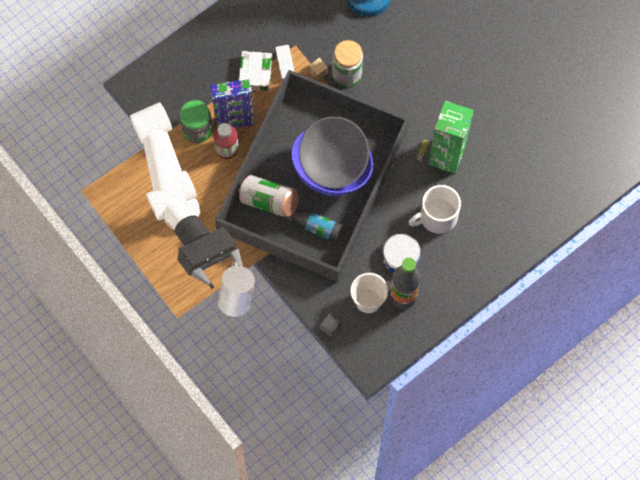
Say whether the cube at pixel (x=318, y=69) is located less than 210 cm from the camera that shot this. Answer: no
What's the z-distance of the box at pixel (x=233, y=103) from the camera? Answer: That's 398 cm.
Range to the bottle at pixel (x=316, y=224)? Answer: 399 cm from the camera.
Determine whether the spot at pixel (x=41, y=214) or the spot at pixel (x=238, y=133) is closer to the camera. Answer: The spot at pixel (x=41, y=214), I think.
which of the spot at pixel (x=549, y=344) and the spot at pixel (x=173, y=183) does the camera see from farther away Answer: The spot at pixel (x=549, y=344) is the farther one.
